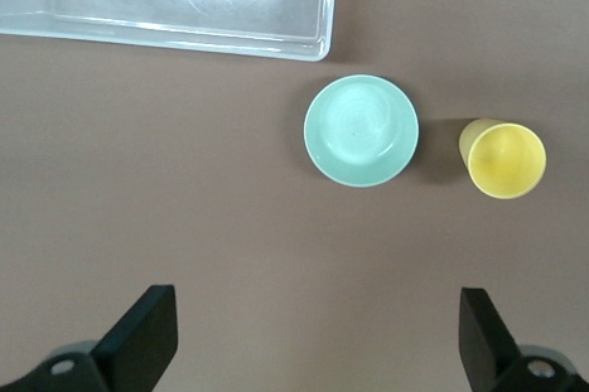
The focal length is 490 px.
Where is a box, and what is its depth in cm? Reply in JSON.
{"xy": [18, 14], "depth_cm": 48.4}
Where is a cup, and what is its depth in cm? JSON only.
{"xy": [505, 158], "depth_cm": 54.2}
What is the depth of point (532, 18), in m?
0.529
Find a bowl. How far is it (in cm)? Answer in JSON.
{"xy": [361, 130], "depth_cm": 55.3}
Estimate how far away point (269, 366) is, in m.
0.619
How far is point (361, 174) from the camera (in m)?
0.546
